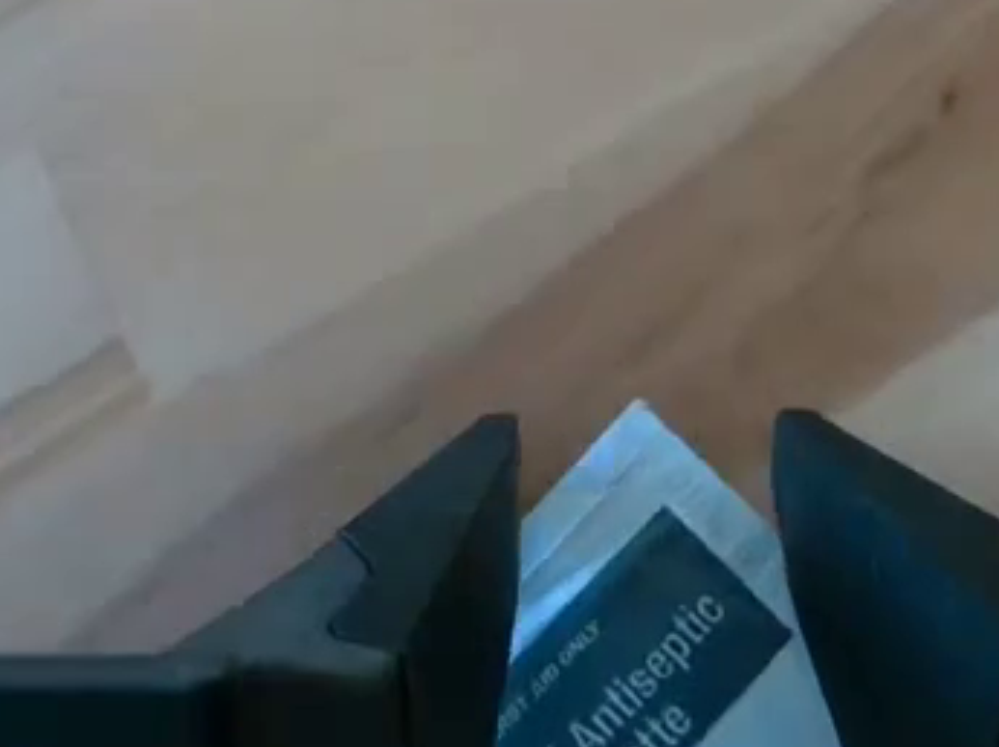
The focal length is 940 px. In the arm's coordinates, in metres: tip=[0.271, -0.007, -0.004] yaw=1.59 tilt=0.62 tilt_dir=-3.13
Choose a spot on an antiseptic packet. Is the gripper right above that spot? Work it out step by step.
Antiseptic packet: at (626, 623)
Spot straight below the gripper: (661, 465)
Error right in the image ≈ -0.004 m
Error up in the image ≈ -0.018 m
Image right, in the arm's axes = (cos(yaw), sin(yaw)) = (cos(1.59), sin(1.59)) = (-0.019, 1.000)
Image up, in the arm's axes = (-sin(yaw), cos(yaw)) = (-1.000, -0.019)
Move = error right · image right + error up · image up = -0.004 · (-0.019, 1.000) + (-0.018) · (-1.000, -0.019) = (0.018, -0.004) m
Target = tip + move = (0.271, -0.007) + (0.018, -0.004) = (0.289, -0.011) m
Distance to move = √(0.018² + (-0.004)²) = 0.018 m
Lined up (within 0.02 m)? 0.018 < 0.02, so yes
